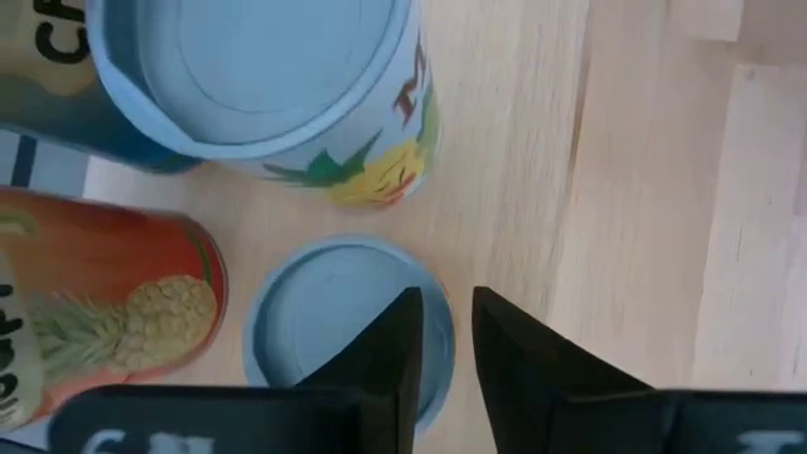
Are my fingertips within 60mm of the orange pineapple can at x=102, y=317? Answer yes or no.
=> no
Is it the pale-lidded can at x=322, y=322 or the colourful mix can at x=252, y=77 that's closer to the gripper fingers?
=> pale-lidded can
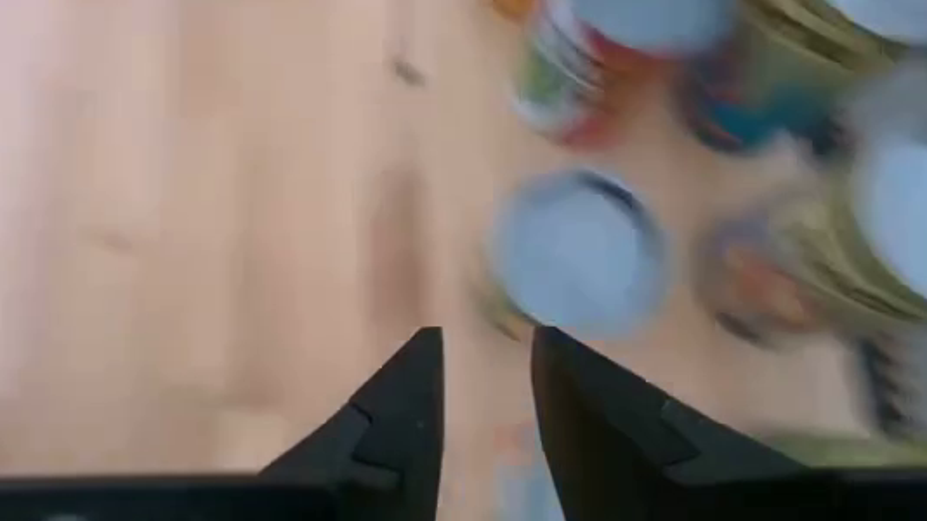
Are my fingertips within 200mm of the grey-topped can at x=578, y=256? Answer yes or no.
=> yes
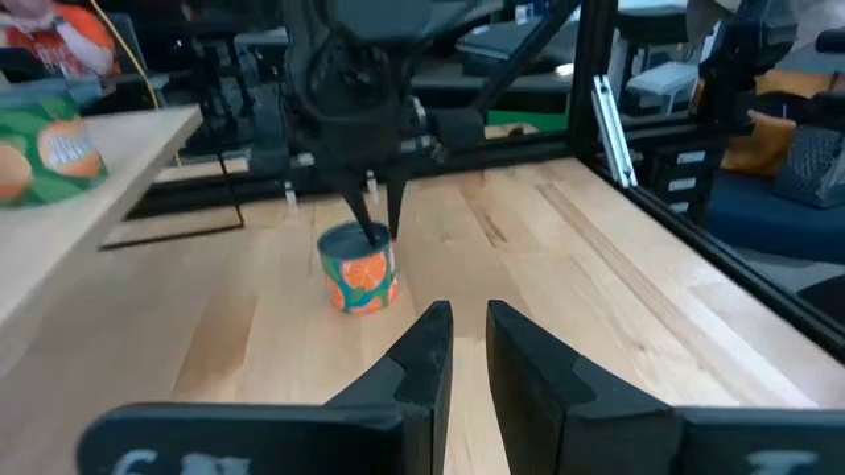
Are my fingertips within 400mm of the tin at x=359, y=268? Answer yes or no.
=> yes
